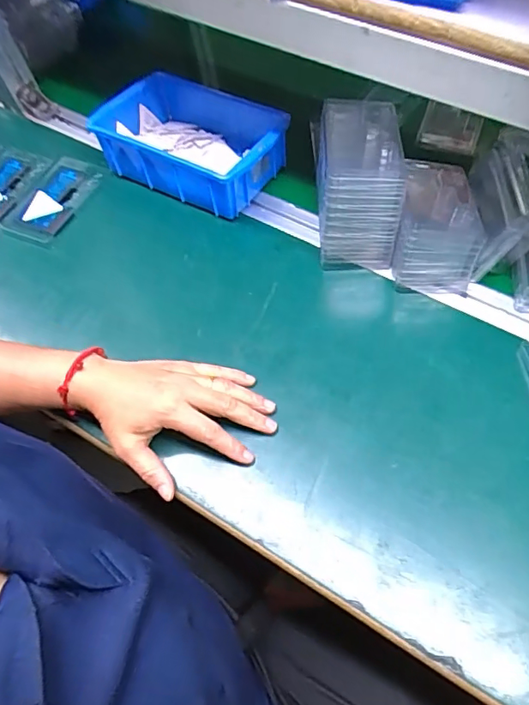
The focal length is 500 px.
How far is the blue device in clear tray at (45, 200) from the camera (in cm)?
60.6
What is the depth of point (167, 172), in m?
0.569
